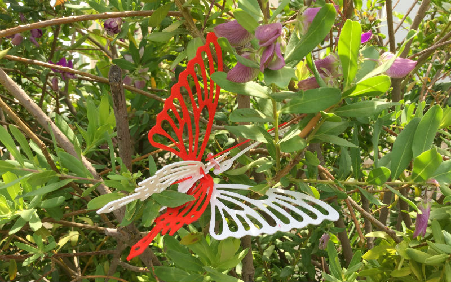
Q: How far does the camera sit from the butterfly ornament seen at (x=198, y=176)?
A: The camera is 14.0 inches from the butterfly ornament seen at (x=198, y=176).
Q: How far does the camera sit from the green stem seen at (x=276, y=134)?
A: The camera is 13.1 inches from the green stem seen at (x=276, y=134).
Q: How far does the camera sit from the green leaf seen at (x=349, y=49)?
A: The camera is 12.1 inches from the green leaf seen at (x=349, y=49).
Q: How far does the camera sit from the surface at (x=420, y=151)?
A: The camera is 13.5 inches from the surface at (x=420, y=151).
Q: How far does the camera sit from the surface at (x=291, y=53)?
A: The camera is 12.0 inches from the surface at (x=291, y=53).
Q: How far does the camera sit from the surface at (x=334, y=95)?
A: The camera is 11.9 inches from the surface at (x=334, y=95).
